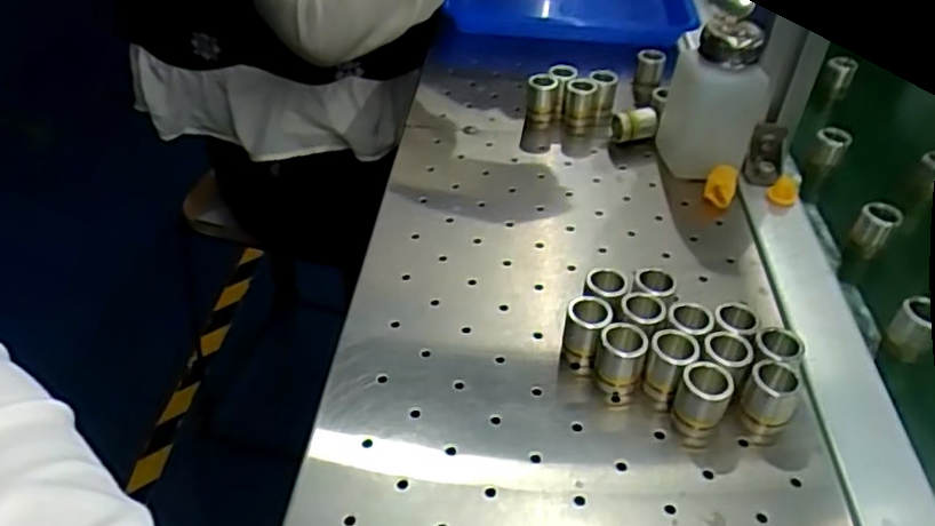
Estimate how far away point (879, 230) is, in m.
0.442
